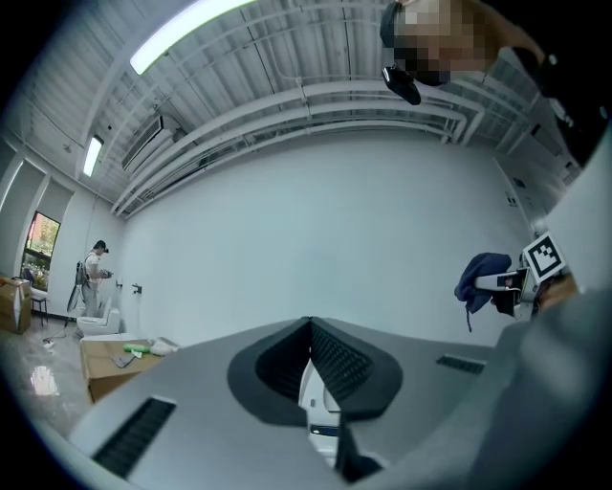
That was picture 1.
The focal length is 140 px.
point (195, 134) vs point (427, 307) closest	Point (427, 307).
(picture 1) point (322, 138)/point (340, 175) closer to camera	Point (340, 175).
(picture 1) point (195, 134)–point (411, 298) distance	82.2 in.
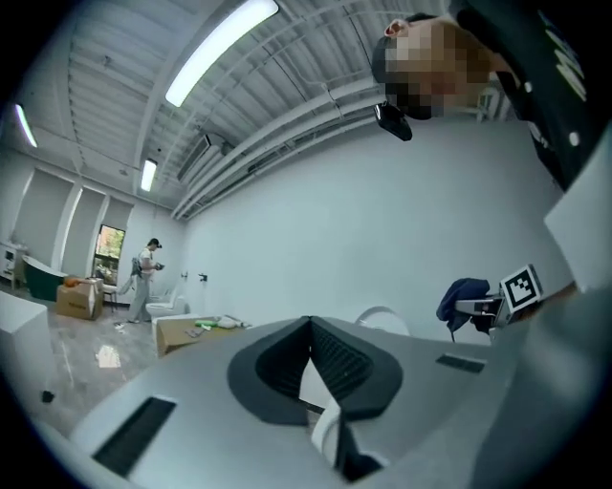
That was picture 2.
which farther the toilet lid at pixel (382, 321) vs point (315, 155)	Point (315, 155).
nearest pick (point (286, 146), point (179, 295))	Point (286, 146).
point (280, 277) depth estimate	49.4 in.
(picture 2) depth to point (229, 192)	81.7 in.
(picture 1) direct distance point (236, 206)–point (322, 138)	40.8 in.
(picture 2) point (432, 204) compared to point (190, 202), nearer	Point (432, 204).
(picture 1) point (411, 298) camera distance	26.5 in.
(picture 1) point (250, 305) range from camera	33.4 in.
